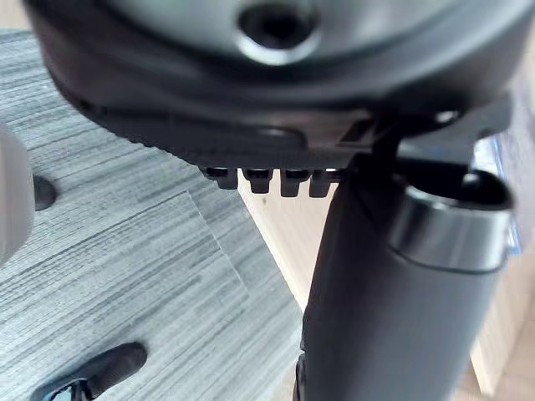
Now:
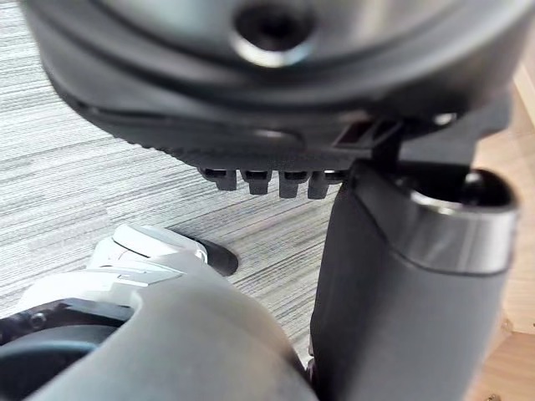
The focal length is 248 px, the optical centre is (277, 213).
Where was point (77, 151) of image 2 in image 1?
out of view
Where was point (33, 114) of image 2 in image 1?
out of view
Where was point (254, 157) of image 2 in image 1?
on the gripper
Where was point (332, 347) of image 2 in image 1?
on the gripper
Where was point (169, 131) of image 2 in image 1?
on the gripper
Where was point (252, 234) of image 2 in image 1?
[72, 190]
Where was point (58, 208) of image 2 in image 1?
out of view
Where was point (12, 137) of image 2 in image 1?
out of view
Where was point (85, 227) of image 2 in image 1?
out of view
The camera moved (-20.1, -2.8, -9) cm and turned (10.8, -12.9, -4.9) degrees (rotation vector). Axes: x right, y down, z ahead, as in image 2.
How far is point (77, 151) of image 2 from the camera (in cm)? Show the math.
Match in image 1: out of view, so can't triangulate
Depth ≈ 51.8 cm
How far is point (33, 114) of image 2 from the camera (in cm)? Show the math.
Match in image 1: out of view, so can't triangulate
Depth ≈ 50.0 cm
